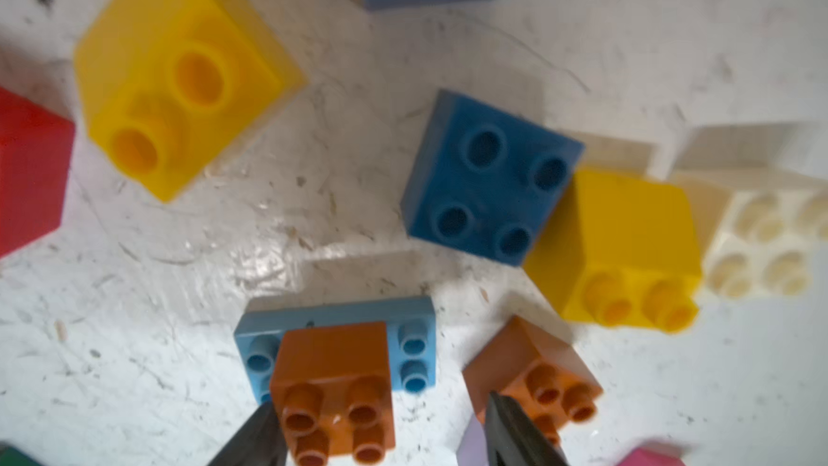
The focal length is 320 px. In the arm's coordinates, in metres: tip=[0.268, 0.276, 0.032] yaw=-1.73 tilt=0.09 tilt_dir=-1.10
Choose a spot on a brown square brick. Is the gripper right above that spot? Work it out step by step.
Brown square brick: at (336, 379)
Where the gripper would land: (384, 420)
Offset right in the image ≈ -0.012 m
Offset up in the image ≈ 0.020 m
Image right, in the arm's axes = (cos(yaw), sin(yaw)) = (cos(-1.73), sin(-1.73)) = (-0.159, -0.987)
Image up, in the arm's axes = (-sin(yaw), cos(yaw)) = (0.987, -0.159)
Move = offset right × image right + offset up × image up = -0.012 × (-0.159, -0.987) + 0.020 × (0.987, -0.159) = (0.022, 0.009) m
Target = tip + move = (0.268, 0.276) + (0.022, 0.009) = (0.290, 0.285) m
Distance to move = √(0.022² + 0.009²) = 0.024 m
Lined up (within 0.02 m)? 0.024 ≥ 0.02, so no
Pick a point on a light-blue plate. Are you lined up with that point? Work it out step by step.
Light-blue plate: at (413, 350)
Where the gripper would land: (384, 420)
Offset right in the image ≈ 0.010 m
Offset up in the image ≈ 0.013 m
Image right, in the arm's axes = (cos(yaw), sin(yaw)) = (cos(-1.73), sin(-1.73)) = (-0.159, -0.987)
Image up, in the arm's axes = (-sin(yaw), cos(yaw)) = (0.987, -0.159)
Move = offset right × image right + offset up × image up = 0.010 × (-0.159, -0.987) + 0.013 × (0.987, -0.159) = (0.011, -0.012) m
Target = tip + move = (0.268, 0.276) + (0.011, -0.012) = (0.279, 0.264) m
Distance to move = √(0.011² + (-0.012)²) = 0.016 m
Lined up (within 0.02 m)? 0.016 < 0.02, so yes
